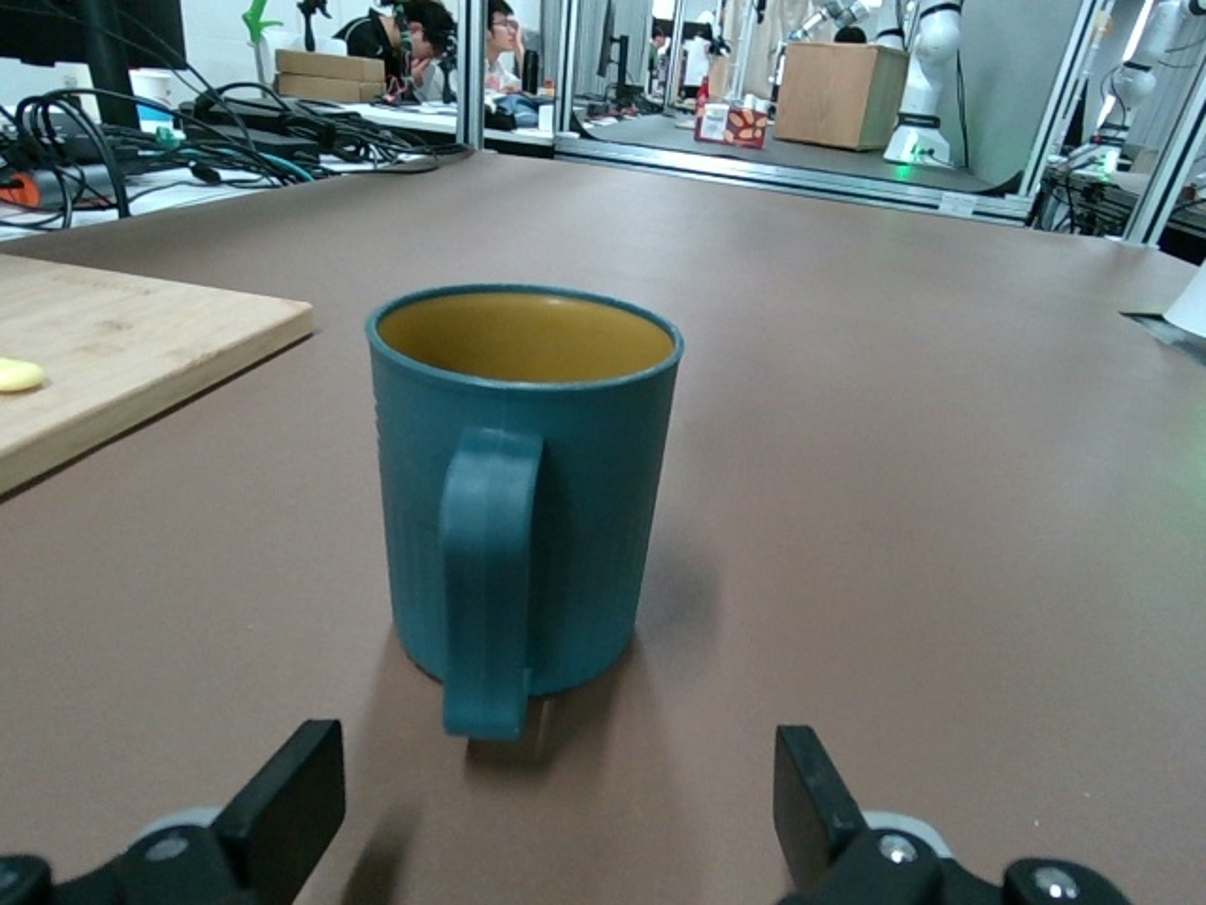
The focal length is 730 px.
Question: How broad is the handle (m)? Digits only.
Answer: 0.017

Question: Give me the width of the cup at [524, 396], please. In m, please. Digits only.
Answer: 0.071

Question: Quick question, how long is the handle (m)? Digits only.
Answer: 0.070

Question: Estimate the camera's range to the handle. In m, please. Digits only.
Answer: 0.144

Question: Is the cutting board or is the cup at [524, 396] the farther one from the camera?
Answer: cutting board

